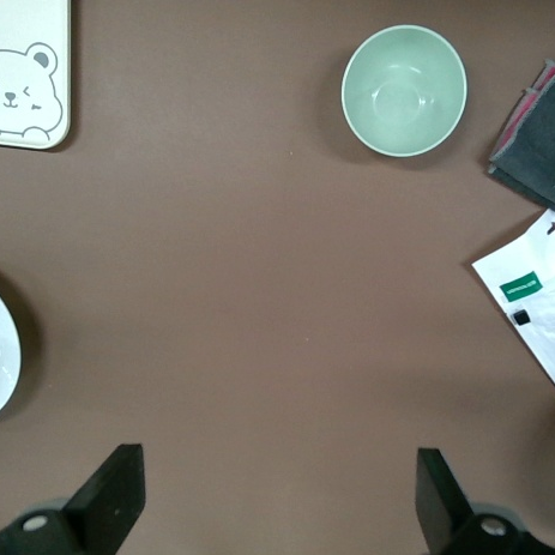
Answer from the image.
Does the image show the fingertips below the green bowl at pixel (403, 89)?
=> Yes.
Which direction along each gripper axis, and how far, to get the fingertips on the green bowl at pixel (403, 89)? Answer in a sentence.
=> Go 107 mm right, 232 mm up and 351 mm forward.
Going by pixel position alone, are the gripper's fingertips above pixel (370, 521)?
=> Yes.
